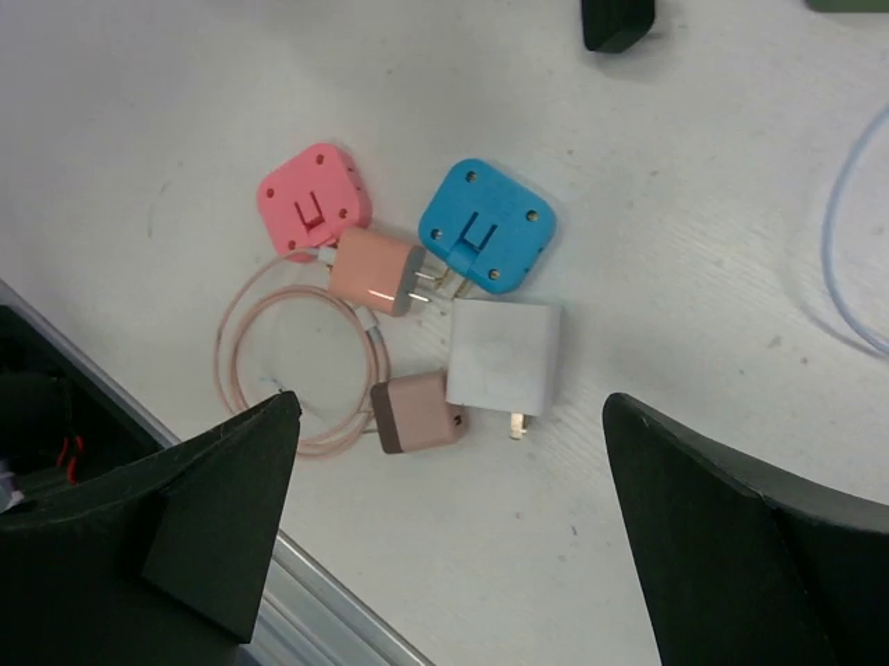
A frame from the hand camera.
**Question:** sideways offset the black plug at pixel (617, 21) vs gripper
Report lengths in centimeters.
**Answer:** My estimate is 7.3 cm to the right.

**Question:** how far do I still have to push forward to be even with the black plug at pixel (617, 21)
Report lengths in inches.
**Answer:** 7.2 in ahead.

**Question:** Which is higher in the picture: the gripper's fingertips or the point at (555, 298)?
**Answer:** In the picture, the point at (555, 298) appears higher than the gripper's fingertips.

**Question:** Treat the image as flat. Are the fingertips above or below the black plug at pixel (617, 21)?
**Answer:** The fingertips appear below the black plug at pixel (617, 21) in the image.

